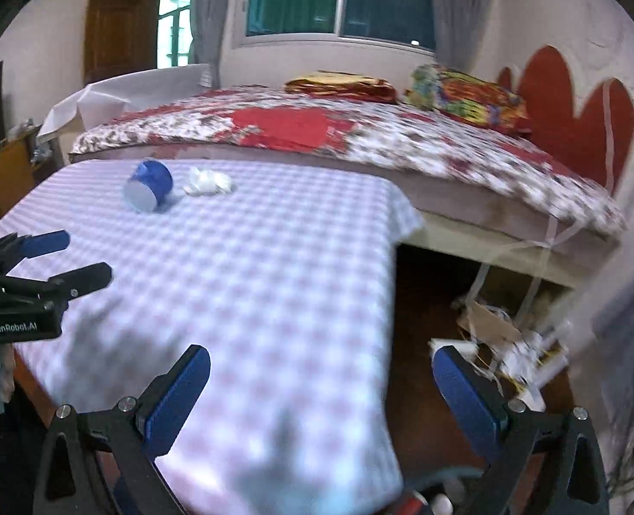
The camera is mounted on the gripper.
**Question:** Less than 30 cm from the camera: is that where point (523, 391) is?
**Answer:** Nope

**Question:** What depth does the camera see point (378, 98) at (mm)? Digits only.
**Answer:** 951

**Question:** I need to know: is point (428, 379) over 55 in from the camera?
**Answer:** Nope

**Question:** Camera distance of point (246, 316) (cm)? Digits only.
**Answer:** 22.5

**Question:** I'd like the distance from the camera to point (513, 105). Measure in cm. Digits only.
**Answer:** 85.6

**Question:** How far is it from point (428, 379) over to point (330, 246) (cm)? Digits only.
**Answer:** 53.3

